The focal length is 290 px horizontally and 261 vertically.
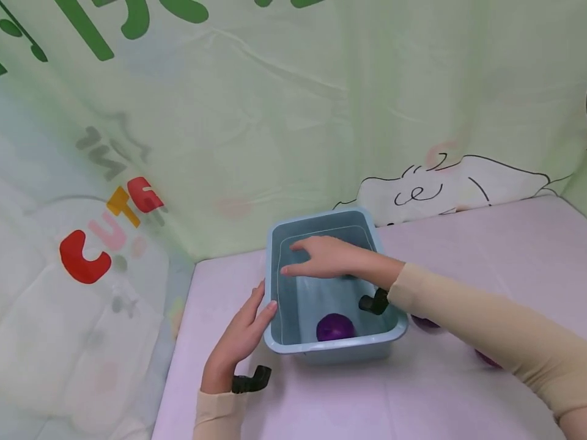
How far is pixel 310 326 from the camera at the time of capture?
634mm

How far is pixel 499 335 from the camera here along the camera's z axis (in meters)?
0.332

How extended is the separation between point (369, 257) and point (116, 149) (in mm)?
545

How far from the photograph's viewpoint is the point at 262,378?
1.605 feet

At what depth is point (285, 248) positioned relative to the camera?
0.658 m

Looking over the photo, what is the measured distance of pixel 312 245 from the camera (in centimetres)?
46.7

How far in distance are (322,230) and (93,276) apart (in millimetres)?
460

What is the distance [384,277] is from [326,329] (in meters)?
0.220

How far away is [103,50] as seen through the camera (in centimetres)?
42.4

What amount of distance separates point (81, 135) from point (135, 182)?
146mm

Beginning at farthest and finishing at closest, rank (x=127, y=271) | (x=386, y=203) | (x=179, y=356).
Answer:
1. (x=386, y=203)
2. (x=179, y=356)
3. (x=127, y=271)

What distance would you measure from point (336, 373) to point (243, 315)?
0.230 meters

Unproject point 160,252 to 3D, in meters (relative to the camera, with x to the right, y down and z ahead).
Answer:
(-0.324, 0.089, 0.713)

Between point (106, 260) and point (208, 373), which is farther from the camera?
point (106, 260)

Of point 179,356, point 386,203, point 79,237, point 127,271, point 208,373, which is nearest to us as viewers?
point 208,373

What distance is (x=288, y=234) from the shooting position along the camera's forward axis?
0.657 m

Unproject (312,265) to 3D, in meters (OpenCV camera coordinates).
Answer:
(0.029, 0.078, 0.449)

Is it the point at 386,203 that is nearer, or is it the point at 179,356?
the point at 179,356

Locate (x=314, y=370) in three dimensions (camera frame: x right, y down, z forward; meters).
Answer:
(0.041, 0.329, 0.574)

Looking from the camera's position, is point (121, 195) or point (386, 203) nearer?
point (121, 195)

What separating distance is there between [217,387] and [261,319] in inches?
4.94

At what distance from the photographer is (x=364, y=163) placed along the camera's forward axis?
2.080ft

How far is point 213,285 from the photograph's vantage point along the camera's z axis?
79.5cm
